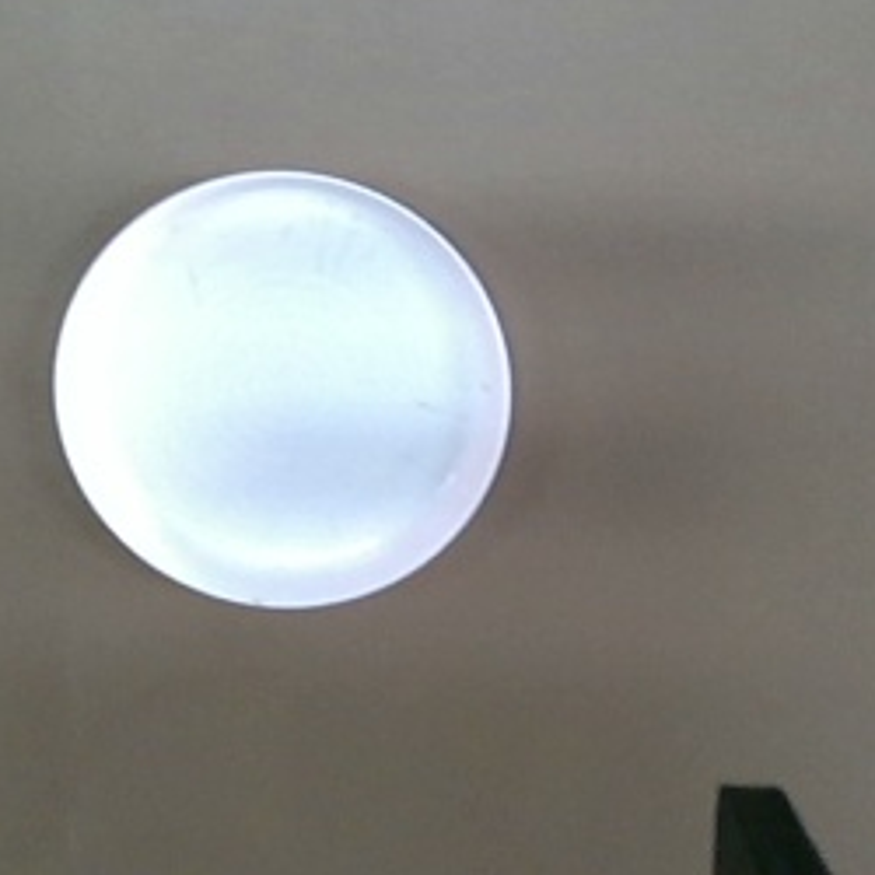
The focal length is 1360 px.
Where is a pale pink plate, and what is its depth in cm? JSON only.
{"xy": [281, 390], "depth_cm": 56.8}
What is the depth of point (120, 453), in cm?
57.0
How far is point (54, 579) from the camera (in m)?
0.588
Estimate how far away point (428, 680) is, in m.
0.600
